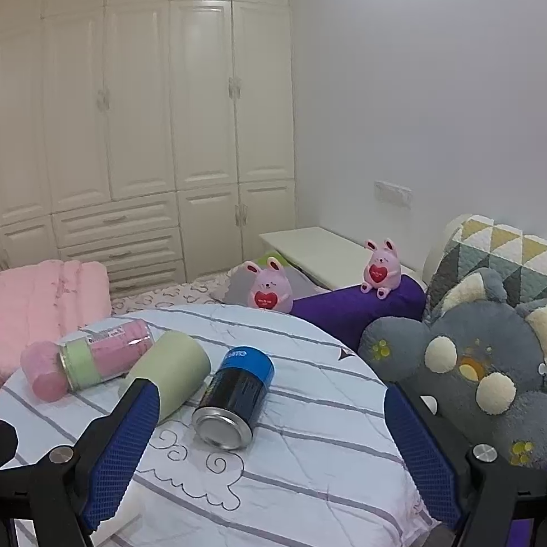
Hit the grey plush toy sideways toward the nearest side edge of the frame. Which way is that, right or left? Right.
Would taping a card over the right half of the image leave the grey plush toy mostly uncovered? No.
